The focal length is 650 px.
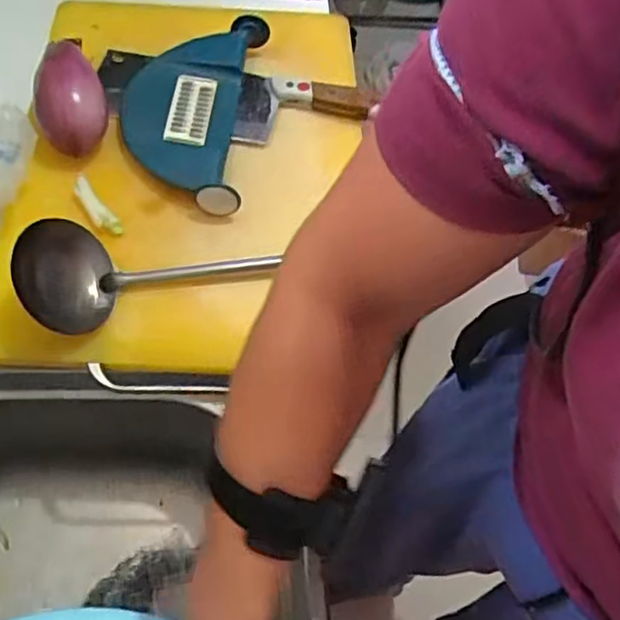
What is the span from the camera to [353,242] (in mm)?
294

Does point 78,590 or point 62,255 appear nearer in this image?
point 62,255

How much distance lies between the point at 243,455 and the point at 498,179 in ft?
0.583

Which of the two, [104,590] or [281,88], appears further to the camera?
[281,88]

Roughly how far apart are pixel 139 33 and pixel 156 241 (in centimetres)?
33.0

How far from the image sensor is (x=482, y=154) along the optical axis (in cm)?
24.5

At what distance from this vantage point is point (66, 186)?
1.892 feet

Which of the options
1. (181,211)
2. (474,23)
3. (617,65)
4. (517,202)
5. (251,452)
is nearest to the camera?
(617,65)

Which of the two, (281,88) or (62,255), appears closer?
(62,255)

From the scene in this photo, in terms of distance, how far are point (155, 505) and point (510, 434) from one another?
0.353 m

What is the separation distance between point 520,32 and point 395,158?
68 mm

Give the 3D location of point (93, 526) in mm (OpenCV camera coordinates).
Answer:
(-214, 212, 622)

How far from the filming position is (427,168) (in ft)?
0.847

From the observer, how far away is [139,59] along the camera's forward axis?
66.5 centimetres

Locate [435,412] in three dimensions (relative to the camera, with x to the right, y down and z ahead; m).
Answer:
(0.114, 0.095, 0.633)

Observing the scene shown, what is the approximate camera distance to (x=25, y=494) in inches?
24.03

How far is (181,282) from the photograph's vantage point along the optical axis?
1.740 feet

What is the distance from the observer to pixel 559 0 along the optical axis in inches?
7.94

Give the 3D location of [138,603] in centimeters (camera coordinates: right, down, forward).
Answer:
(-15.5, 26.1, 57.0)

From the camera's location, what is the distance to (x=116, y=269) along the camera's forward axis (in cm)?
52.3

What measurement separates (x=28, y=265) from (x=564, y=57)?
0.386 m

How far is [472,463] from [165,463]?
29.5 centimetres

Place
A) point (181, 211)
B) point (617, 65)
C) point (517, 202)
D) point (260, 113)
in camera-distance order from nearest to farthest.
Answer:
point (617, 65) < point (517, 202) < point (181, 211) < point (260, 113)
